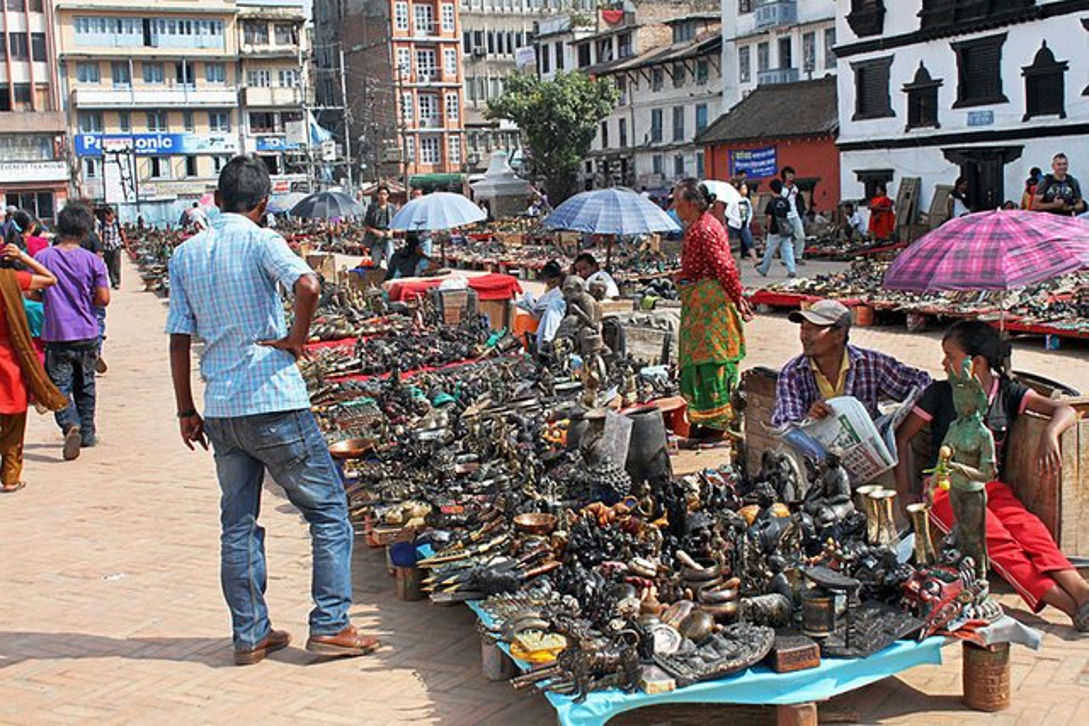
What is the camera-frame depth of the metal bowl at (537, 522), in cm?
564.8
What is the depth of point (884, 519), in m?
5.01
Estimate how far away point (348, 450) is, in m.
7.63
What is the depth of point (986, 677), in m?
4.47
